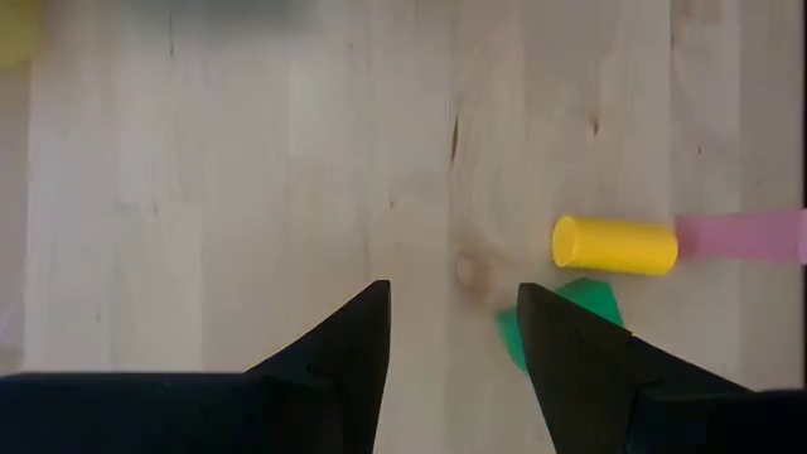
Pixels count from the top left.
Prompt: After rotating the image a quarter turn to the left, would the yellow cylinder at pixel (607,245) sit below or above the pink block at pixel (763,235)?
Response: Below.

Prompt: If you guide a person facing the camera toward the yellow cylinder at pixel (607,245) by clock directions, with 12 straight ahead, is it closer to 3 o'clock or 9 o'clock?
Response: 9 o'clock.

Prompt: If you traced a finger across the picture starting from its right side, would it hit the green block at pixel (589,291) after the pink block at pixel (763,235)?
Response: Yes.

